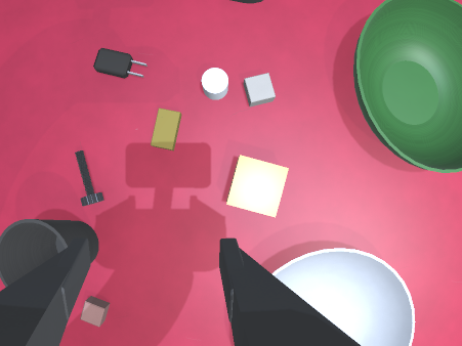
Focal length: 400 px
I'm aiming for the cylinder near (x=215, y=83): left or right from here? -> Right
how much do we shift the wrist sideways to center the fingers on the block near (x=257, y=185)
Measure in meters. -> 0.080 meters right
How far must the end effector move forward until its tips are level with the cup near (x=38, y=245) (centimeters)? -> Roughly 22.3 centimeters
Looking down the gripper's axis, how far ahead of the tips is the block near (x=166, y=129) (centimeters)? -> Roughly 26.7 centimeters
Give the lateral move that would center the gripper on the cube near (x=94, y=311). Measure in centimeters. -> 8.1 centimeters left
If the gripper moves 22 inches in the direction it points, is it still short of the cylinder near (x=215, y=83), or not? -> No
